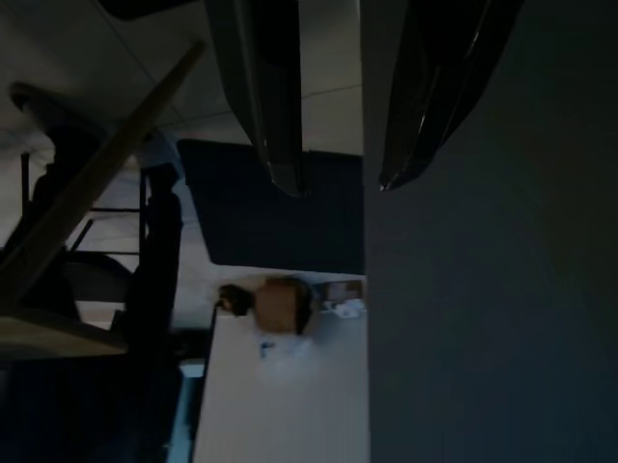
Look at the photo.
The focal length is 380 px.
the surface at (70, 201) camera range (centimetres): 57.5
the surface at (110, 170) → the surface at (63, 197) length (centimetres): 8.5
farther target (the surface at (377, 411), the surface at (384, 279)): surface at (384, 279)
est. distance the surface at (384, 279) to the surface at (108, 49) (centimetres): 87.6
